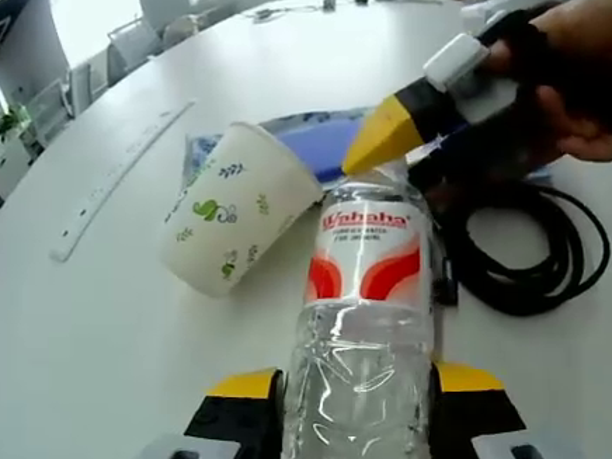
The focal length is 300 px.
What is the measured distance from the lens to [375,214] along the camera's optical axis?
0.114 m

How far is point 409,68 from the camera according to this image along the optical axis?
0.364m

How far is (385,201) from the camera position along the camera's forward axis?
11.8 cm

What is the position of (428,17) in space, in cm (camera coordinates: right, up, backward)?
(32.7, 62.4, -64.7)

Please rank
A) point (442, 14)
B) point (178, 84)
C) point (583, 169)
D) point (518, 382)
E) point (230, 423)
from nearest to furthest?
point (230, 423), point (518, 382), point (583, 169), point (178, 84), point (442, 14)

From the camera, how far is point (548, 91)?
92 millimetres

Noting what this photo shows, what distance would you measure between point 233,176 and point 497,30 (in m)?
0.148

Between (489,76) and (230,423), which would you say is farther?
(489,76)

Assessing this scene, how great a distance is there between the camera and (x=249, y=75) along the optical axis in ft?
1.431

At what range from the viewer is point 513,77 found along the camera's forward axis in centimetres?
10.2

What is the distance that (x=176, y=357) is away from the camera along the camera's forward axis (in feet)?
0.508

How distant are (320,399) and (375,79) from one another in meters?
0.373

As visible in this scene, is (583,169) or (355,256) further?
(583,169)

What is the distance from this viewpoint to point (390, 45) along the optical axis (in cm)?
44.8

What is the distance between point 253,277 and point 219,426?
115mm

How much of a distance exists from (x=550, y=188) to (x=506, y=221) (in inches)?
1.99

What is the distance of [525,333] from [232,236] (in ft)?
0.536

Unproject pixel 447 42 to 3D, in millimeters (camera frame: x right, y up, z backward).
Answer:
(260, 374, -452)

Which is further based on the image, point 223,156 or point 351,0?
point 351,0

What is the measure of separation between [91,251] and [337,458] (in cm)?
27.8

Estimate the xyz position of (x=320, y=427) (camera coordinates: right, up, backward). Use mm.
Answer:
(3, -60, -76)

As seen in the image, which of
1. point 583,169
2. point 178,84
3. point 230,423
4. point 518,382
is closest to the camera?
point 230,423

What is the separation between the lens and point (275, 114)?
31.6 cm
